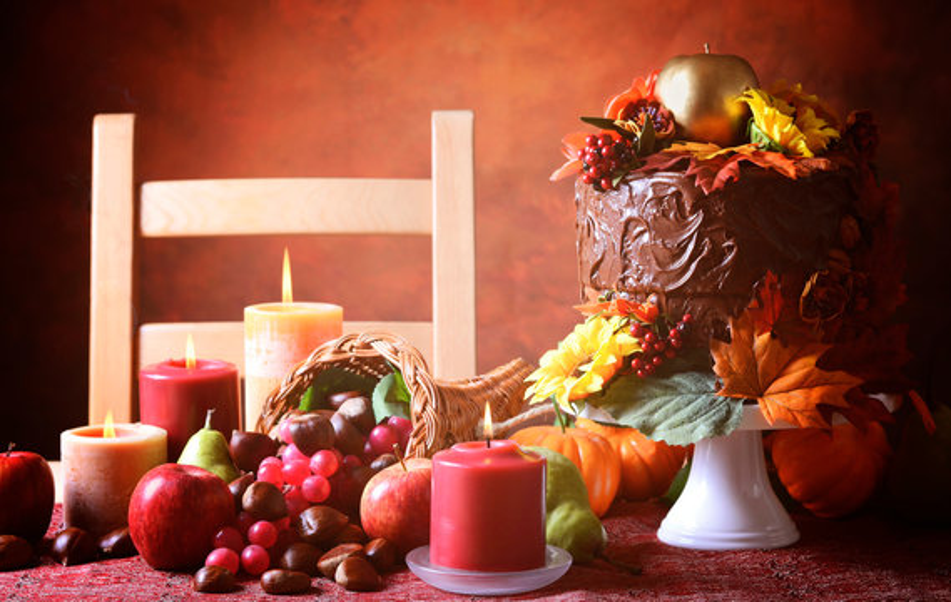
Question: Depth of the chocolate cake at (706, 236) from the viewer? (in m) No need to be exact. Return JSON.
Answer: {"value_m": 1.2}

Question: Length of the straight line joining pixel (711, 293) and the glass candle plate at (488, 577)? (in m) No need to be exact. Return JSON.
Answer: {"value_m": 0.3}

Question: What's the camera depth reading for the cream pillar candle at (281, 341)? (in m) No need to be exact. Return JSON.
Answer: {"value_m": 1.4}

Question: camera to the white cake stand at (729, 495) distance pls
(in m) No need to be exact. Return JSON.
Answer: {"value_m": 1.3}

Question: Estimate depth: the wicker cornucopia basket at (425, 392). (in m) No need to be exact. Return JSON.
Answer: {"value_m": 1.3}

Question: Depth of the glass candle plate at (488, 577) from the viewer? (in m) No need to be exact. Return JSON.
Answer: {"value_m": 1.1}

